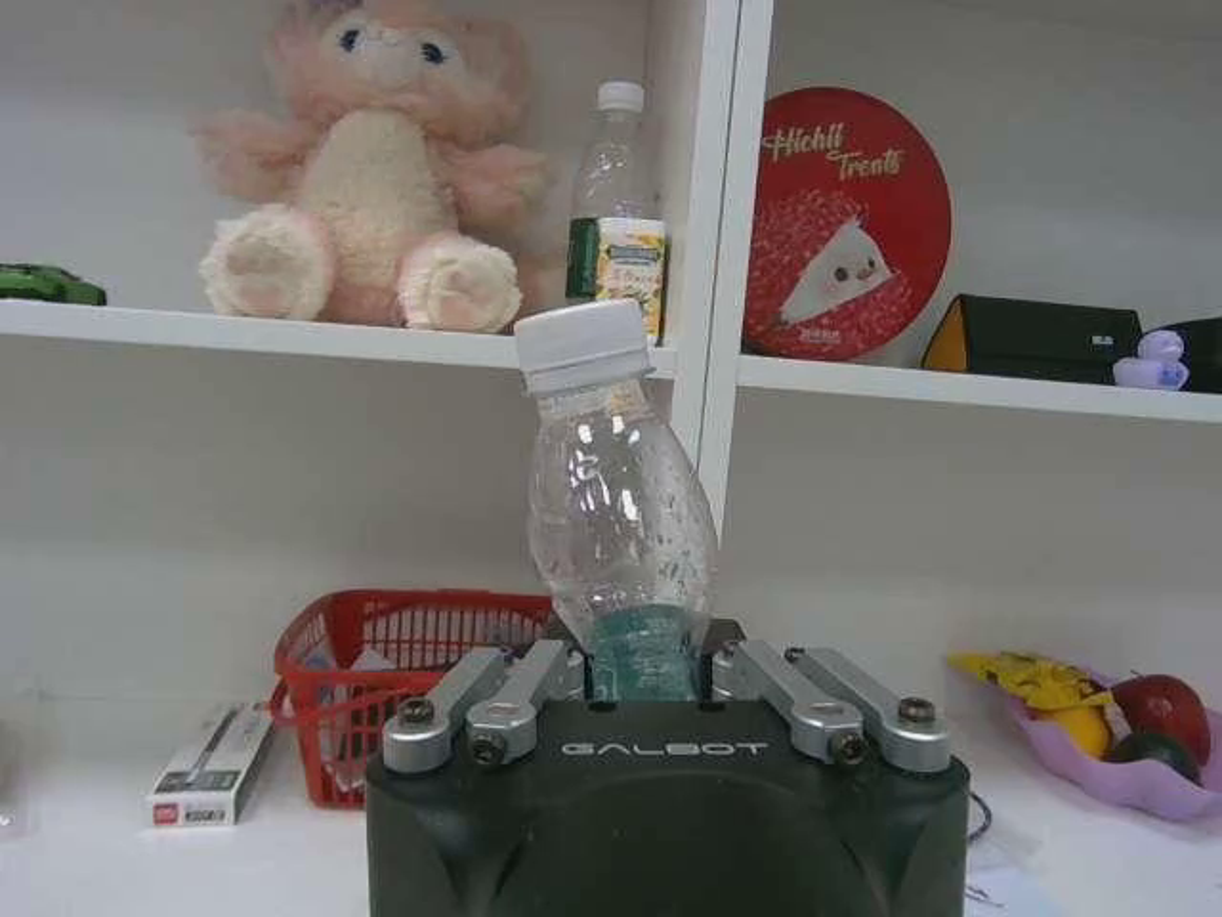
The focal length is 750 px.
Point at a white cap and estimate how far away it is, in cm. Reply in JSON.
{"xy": [617, 96], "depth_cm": 50.8}
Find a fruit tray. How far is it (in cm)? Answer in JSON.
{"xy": [1152, 788], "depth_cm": 58.7}
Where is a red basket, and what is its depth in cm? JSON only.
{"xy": [422, 631], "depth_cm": 67.7}
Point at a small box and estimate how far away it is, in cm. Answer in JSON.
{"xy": [205, 784], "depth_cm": 51.9}
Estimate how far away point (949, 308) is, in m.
0.63
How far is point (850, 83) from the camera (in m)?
0.65
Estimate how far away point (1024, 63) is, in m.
0.67
